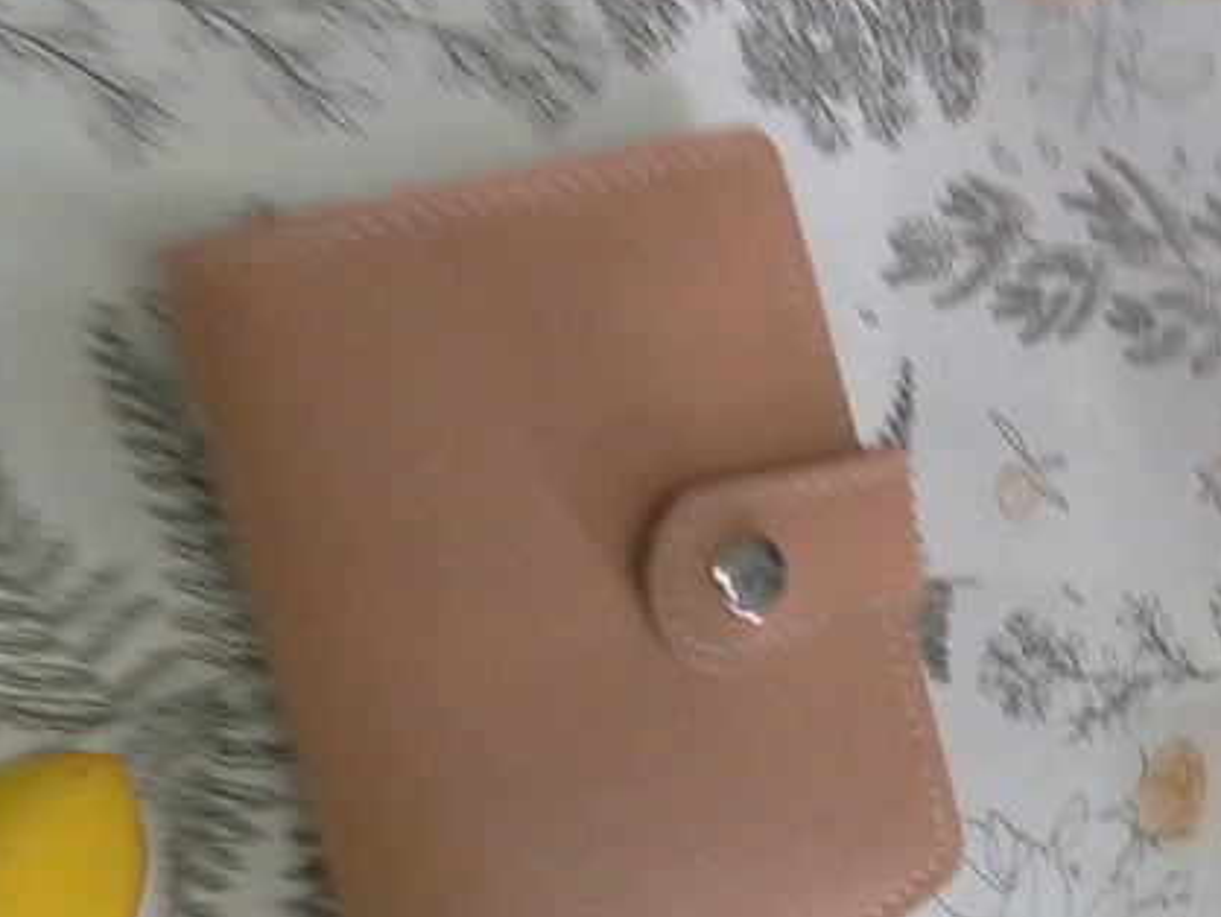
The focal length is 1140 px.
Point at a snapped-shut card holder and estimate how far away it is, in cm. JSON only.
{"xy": [571, 643], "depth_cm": 12.4}
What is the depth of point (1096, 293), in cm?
19.6
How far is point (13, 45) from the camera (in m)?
0.118
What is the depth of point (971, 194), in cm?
18.3
